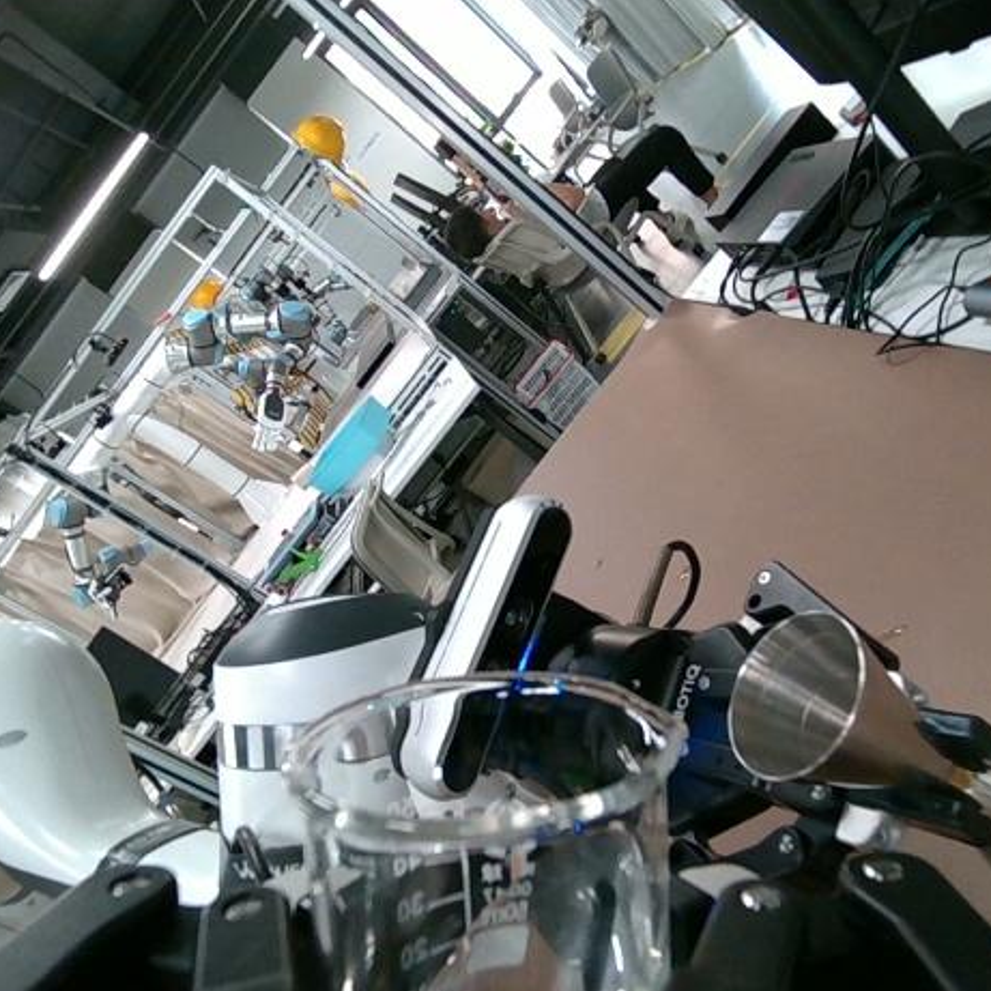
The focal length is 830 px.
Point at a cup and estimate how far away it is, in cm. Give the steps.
Location: (504, 901)
Edges: (308, 849), (667, 849)
Size in the image = 667 - 308 = 359 px
Physical size ~ 4.6 cm
Distance from the camera = focal length * physical size / size in the image = 830 * 4.6 / 359 = 10.6 cm
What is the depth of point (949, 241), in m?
0.858
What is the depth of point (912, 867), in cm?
10.5
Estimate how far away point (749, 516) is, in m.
0.846
